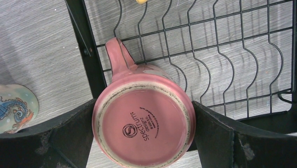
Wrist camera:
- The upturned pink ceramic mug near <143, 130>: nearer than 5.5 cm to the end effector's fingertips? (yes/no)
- yes
